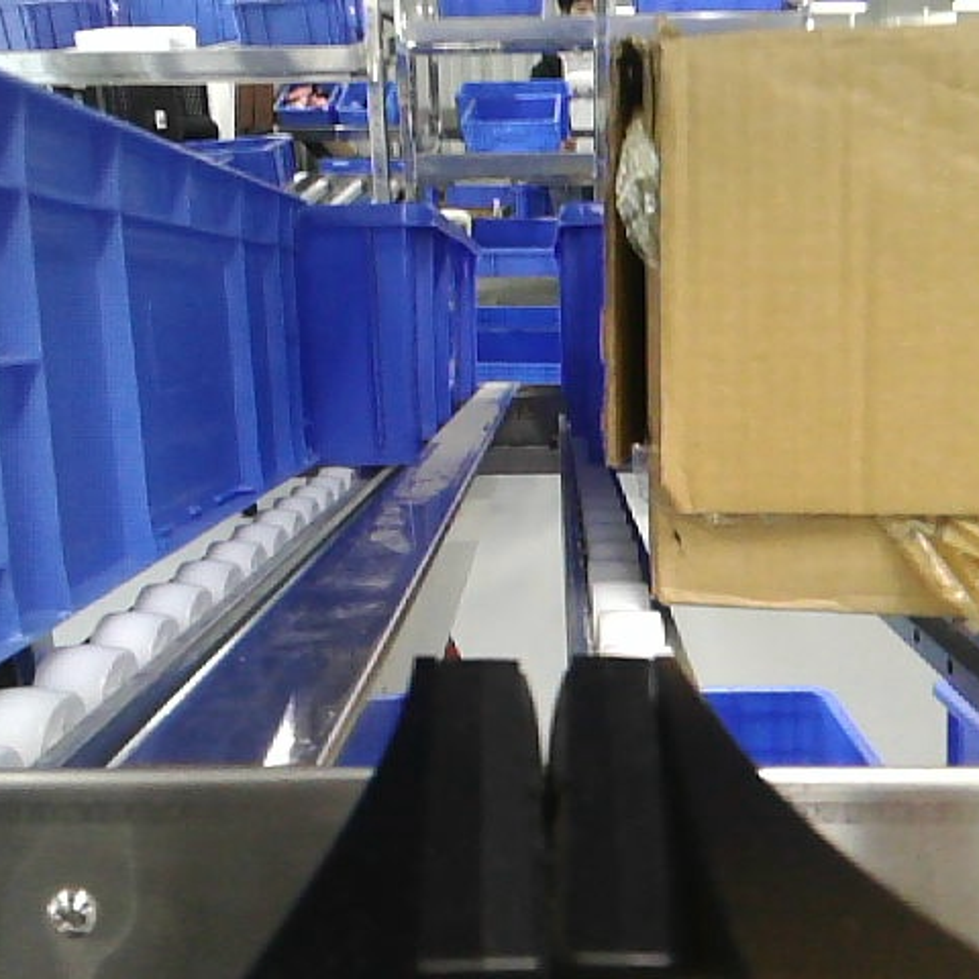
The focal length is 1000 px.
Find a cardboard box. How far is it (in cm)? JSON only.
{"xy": [918, 300], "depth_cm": 32.3}
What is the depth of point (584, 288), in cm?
65.4
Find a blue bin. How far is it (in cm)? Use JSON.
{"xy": [378, 327], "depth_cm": 64.5}
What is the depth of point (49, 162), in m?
0.314
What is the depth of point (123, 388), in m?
0.361
